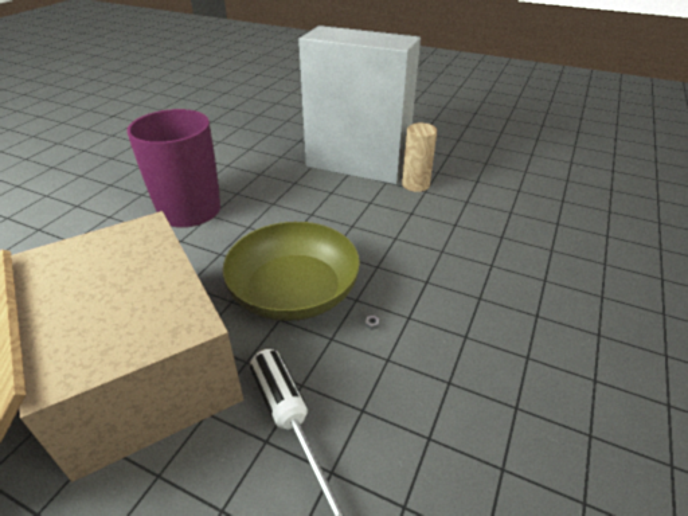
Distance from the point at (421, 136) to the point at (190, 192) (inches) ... 8.9 inches
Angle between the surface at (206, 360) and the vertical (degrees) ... 0°
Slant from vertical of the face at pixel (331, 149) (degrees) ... 0°
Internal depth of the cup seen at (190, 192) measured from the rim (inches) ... 3.4 inches
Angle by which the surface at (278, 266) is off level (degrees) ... 0°
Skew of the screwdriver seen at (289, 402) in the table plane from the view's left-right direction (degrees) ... 63°
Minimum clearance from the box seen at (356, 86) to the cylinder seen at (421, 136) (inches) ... 0.2 inches
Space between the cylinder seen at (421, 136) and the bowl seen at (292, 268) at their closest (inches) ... 5.2 inches
